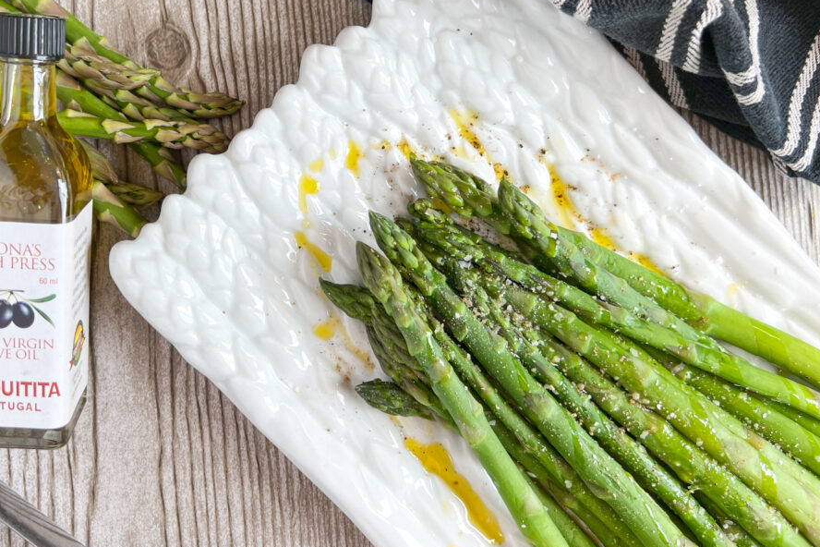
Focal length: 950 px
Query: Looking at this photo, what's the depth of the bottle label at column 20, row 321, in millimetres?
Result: approx. 258 mm
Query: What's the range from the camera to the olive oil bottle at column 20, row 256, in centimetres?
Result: approx. 25.4 cm
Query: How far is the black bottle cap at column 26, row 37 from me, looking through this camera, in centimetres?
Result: approx. 24.7 cm
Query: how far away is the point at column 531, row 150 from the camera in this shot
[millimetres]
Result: approx. 290 mm
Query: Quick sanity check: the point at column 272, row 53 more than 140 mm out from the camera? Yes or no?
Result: yes
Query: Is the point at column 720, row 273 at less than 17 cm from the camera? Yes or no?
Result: no
